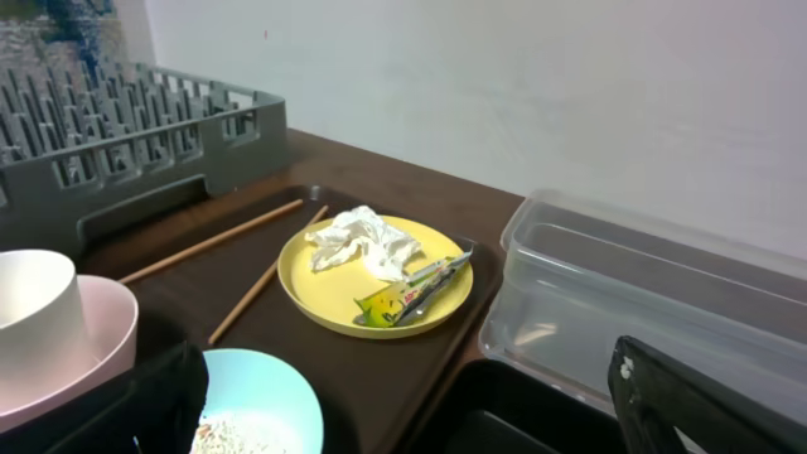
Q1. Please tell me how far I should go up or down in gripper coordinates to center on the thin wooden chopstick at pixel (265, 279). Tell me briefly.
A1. Move 13.2 cm down.

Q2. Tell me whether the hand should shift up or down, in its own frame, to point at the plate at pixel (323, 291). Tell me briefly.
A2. The gripper should go down.

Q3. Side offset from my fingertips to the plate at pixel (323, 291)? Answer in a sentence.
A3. The horizontal offset in the image from the tool tip to the plate at pixel (323, 291) is 7.2 cm left.

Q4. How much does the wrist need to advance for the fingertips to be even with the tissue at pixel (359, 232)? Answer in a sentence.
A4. The remaining forward travel before the fingers are even with the tissue at pixel (359, 232) is 31.9 cm.

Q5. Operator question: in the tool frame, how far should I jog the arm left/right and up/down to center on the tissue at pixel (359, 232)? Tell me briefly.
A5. Shift 4.4 cm left and 11.6 cm down.

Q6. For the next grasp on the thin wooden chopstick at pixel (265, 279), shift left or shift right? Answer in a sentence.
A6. From the hand's current position, the thin wooden chopstick at pixel (265, 279) is to the left.

